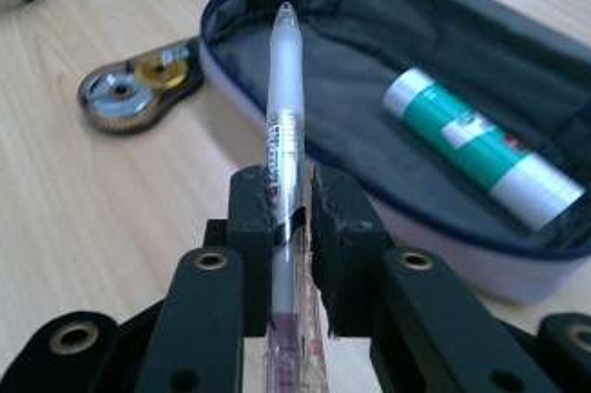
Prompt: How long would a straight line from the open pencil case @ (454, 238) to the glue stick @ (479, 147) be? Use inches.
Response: Somewhere around 2.3 in.

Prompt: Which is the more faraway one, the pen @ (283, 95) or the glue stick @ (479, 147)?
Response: That's the glue stick.

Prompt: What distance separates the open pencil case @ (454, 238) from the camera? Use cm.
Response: The depth is 14.8 cm.

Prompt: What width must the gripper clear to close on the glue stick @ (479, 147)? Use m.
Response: 0.026 m, roughly.

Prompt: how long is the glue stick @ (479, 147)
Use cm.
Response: Maybe 9.5 cm.

